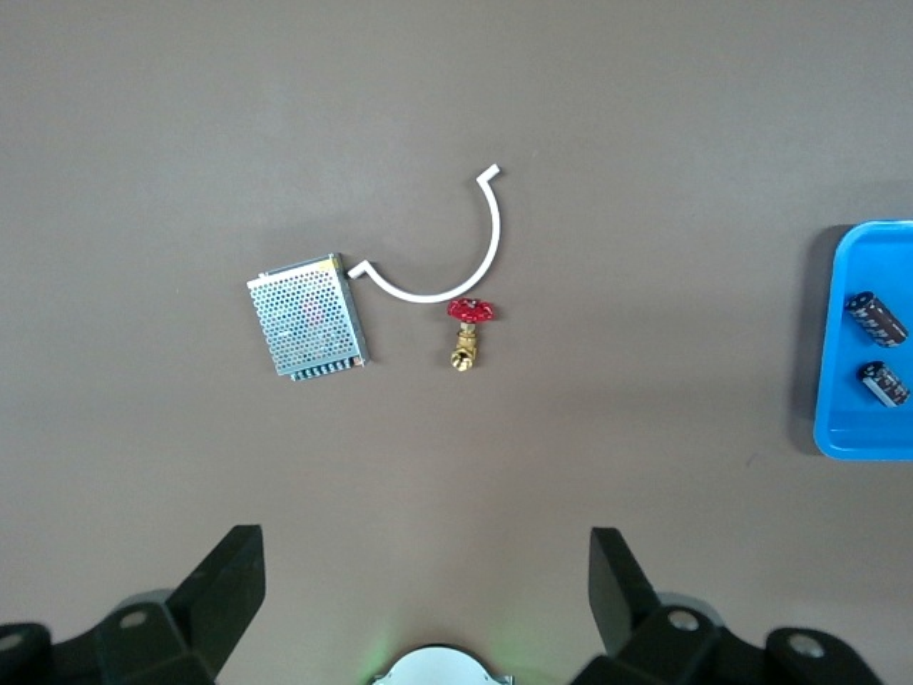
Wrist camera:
How far are the pincers' tips from the red-handled brass valve? Tell me briefly. -> It measures 44.2 centimeters.
